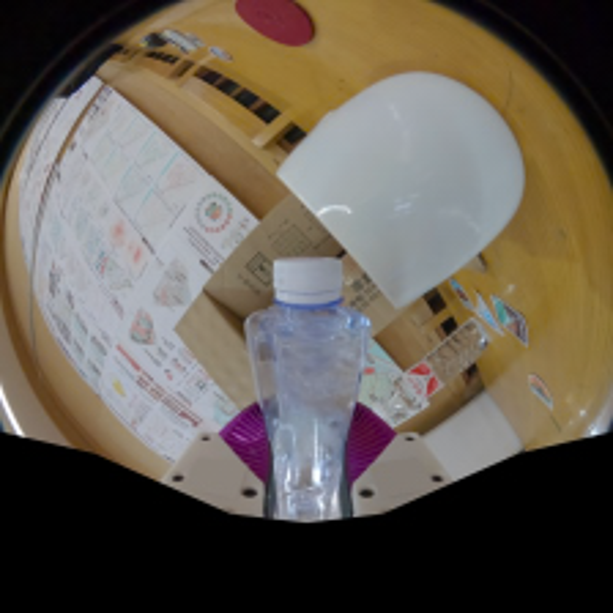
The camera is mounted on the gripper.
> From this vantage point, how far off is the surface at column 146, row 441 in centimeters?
About 83.8 cm from the camera.
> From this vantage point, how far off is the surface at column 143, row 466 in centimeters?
About 97.6 cm from the camera.
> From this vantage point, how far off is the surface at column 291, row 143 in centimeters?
About 41.8 cm from the camera.
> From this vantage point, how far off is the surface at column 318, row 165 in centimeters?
About 7.6 cm from the camera.
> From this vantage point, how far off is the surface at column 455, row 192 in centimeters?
About 6.3 cm from the camera.
